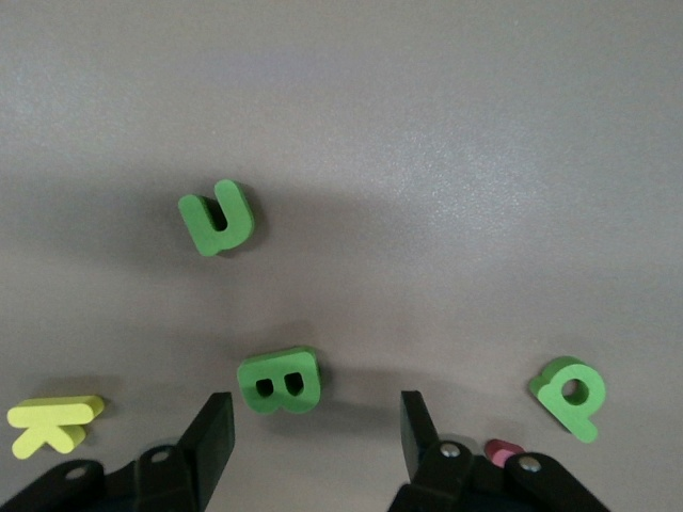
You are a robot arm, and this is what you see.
Is it the case that the spot at (629, 225) lies farther from the camera than the spot at (574, 493)? Return a boolean.
Answer: True
Estimate how far the spot at (574, 493) lies from the spot at (306, 187) in the physical scene. Use meters. Round it. Tell me briefly.
Answer: Straight line: 0.12 metres.
depth of the spot at (227, 129)
Use meters. Round it. Tell me briefly.
Answer: Looks like 0.15 metres.
Judging from the image, how far is the spot at (448, 47) from the spot at (629, 225) in meters? Round it. Tell me briefly.
Answer: Around 0.10 metres, point to point.
depth from camera for the spot at (203, 335)
Use meters. Round it. Tell me briefly.
Answer: It's about 0.17 metres away.
Give me the depth of the spot at (448, 47). Use meters. Round it. Tell me briefly.
Answer: Close to 0.15 metres.
What is the depth value of the spot at (306, 187) in meters? Round it. Tell me briefly.
Answer: It's 0.16 metres away.
